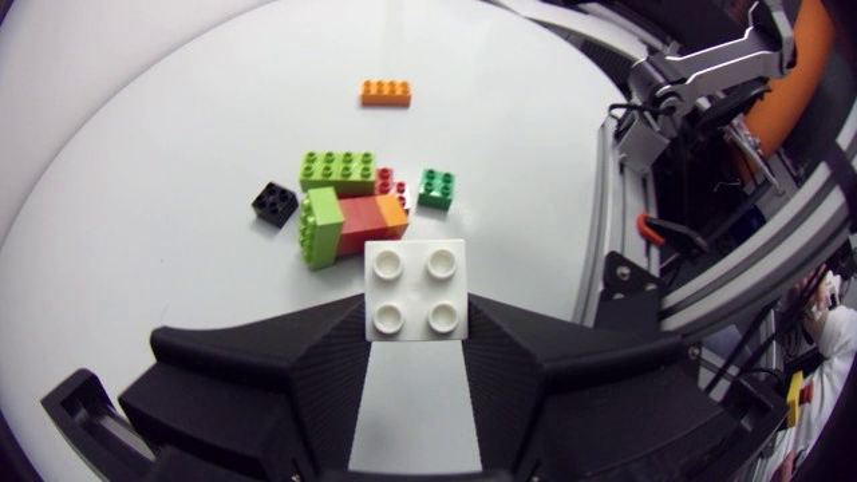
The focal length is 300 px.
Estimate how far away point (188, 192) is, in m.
0.27
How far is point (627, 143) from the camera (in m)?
0.31
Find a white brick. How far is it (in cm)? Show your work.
Pixel: (417, 284)
Endpoints: (364, 291), (468, 291)
Size in the image = 468 - 364 = 104 px
Real size ≈ 3.3 cm
Depth = focal length · real size / size in the image = 300 · 3.3 / 104 = 9.5 cm
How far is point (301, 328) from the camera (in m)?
0.06
